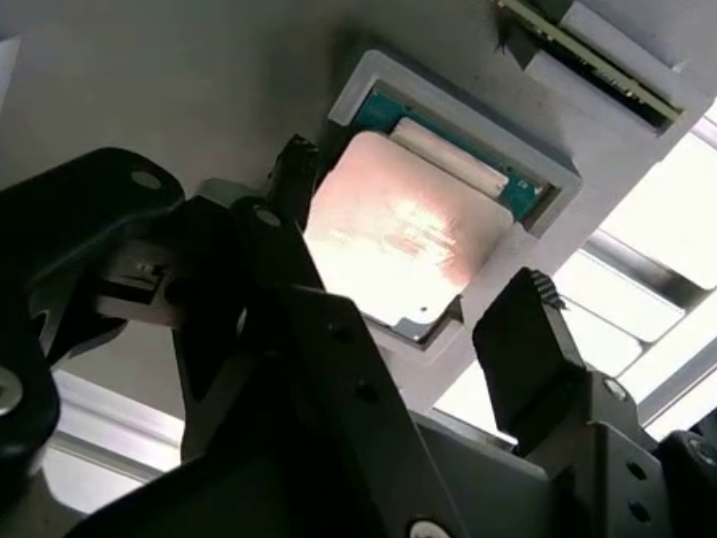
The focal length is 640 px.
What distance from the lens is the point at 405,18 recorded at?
13.8 centimetres

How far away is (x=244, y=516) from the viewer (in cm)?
6.6

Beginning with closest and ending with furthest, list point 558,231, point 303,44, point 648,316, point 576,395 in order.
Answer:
1. point 576,395
2. point 303,44
3. point 558,231
4. point 648,316

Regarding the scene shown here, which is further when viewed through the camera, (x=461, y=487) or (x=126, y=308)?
(x=126, y=308)

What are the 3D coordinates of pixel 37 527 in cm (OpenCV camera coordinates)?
(-3.1, 2.5, 6.1)

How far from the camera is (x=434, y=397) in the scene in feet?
0.650

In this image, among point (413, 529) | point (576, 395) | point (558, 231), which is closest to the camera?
point (413, 529)

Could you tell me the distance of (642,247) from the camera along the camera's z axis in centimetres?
17.4

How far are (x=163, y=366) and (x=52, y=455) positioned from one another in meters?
0.070

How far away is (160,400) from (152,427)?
0.070ft

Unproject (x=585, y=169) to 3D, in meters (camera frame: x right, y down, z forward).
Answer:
(0.055, -0.024, 0.154)

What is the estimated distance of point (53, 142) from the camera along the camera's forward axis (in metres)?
0.156

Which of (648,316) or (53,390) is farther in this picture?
(648,316)

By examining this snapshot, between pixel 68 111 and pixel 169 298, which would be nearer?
pixel 169 298

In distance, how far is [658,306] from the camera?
0.604 feet

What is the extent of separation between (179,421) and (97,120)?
10.8cm

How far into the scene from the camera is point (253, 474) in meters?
0.072

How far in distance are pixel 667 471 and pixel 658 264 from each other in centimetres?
8.7

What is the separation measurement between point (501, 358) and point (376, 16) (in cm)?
7.8

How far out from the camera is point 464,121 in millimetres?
137

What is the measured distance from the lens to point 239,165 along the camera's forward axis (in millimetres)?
158

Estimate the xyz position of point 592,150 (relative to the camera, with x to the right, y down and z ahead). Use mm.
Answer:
(55, -28, 151)

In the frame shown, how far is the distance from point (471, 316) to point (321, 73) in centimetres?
7.7
